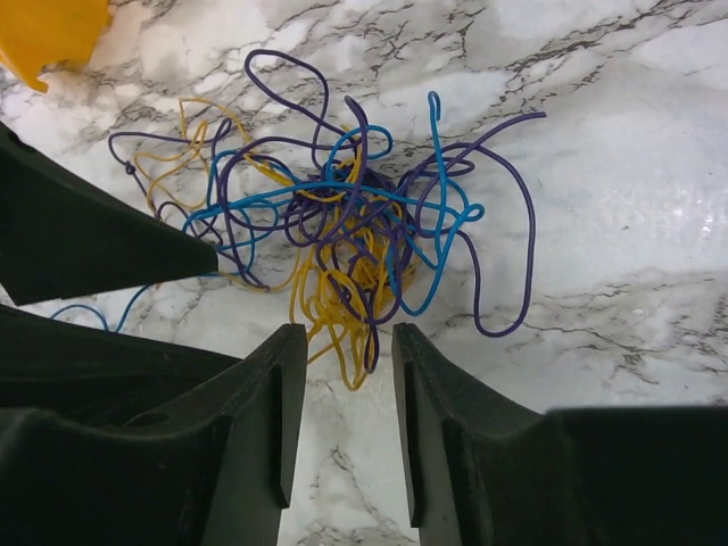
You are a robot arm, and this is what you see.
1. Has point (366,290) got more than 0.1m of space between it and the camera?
Yes.
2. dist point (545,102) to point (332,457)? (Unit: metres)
0.187
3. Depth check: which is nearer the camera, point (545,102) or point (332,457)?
point (545,102)
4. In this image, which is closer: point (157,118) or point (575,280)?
point (575,280)
